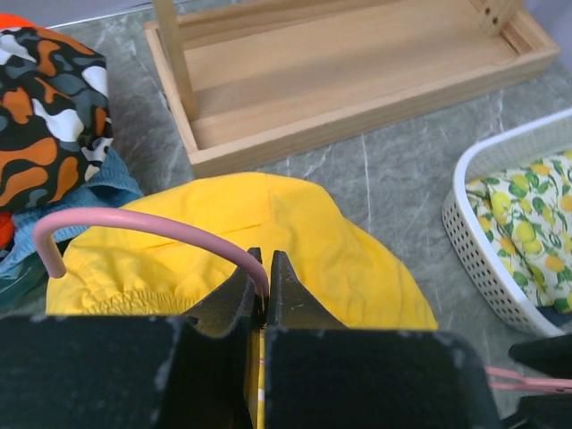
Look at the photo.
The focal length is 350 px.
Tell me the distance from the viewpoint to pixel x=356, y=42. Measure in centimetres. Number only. 55.1
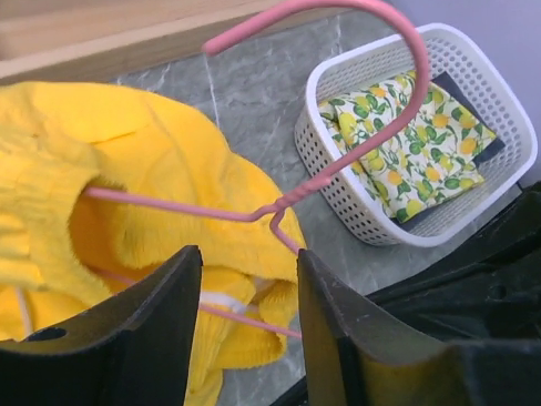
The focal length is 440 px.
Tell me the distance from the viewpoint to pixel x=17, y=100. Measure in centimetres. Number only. 30.8
